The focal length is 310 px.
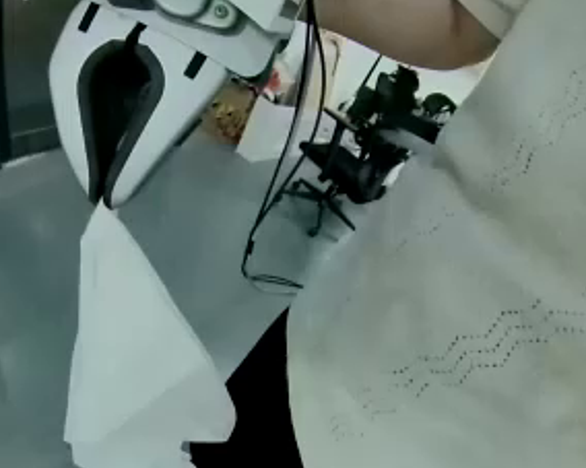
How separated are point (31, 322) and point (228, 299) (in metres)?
1.015

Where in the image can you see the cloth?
(131, 349)

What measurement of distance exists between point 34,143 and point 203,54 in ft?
7.748

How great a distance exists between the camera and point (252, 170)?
2986mm

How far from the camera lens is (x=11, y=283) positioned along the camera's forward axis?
998 mm

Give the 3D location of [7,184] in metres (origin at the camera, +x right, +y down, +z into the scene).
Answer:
(-1.631, -0.436, 1.419)

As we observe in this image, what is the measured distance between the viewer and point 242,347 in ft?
4.861

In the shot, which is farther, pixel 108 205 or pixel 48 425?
pixel 48 425

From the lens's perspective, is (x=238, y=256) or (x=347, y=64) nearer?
(x=238, y=256)

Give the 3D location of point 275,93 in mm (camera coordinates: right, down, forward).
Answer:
(-115, -1367, 3167)

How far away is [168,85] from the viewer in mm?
162

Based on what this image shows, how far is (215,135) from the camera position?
3.199m

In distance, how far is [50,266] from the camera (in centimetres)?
116.5

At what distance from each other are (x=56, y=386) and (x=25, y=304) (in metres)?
0.423

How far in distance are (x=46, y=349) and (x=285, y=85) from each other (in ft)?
10.029

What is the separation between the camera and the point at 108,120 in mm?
182

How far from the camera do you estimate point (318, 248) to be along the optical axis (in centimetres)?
251.4

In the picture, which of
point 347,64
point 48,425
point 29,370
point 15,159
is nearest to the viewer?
point 48,425
